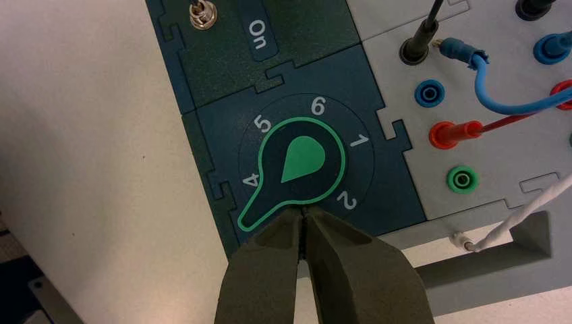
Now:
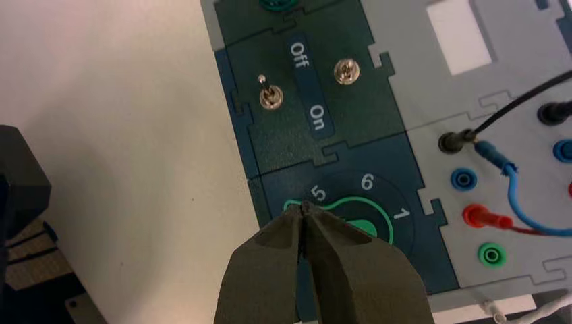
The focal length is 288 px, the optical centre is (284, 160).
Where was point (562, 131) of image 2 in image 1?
[544, 26]
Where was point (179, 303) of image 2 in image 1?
[137, 271]
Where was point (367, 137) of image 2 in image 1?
[316, 53]
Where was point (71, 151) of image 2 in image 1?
[5, 114]
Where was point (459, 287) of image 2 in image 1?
[426, 219]
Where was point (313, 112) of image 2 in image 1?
[253, 28]
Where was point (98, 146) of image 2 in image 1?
[36, 106]
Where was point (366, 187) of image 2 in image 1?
[317, 112]
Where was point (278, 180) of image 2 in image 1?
[216, 112]
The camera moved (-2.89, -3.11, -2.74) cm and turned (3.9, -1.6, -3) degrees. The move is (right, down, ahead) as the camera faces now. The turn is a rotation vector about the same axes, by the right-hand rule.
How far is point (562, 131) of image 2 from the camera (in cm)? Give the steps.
Match in image 1: (544, 26)
Lens distortion: small
Corrected for the turn = (544, 26) rotated by (-3.9, 1.6, 3) degrees = (558, 60)
Shift in y = 60 - 131 = -71 px
Pixels from centre = 60 - 160 = -100 px
Depth = (focal length × move down - pixels from centre × move ahead) / shift = (288 × (-3.11) - (-100) × (-2.74)) / (-71) = (-895.68 - 274) / (-71) = -1169.68 / (-71) = 16.5 cm
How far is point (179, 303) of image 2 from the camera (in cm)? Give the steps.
Match in image 1: (137, 271)
Lens distortion: small
Corrected for the turn = (137, 271) rotated by (-3.9, 1.6, 3) degrees = (137, 285)
Shift in x = 137 - 179 = -42 px
Pixels from centre = 137 - 284 = -147 px
Depth = (focal length × move right - pixels from centre × move ahead) / shift = (288 × (-2.89) - (-147) × (-2.74)) / (-42) = (-832.32 - 402.78) / (-42) = -1235.1 / (-42) = 29.4 cm
